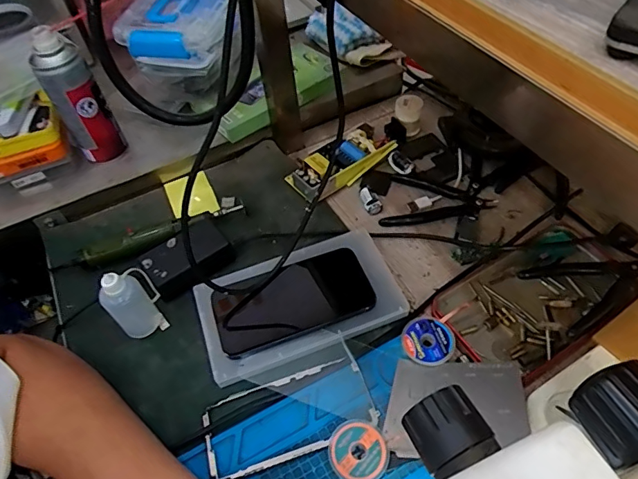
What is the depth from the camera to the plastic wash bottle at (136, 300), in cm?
41.8
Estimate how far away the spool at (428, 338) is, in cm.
40.7
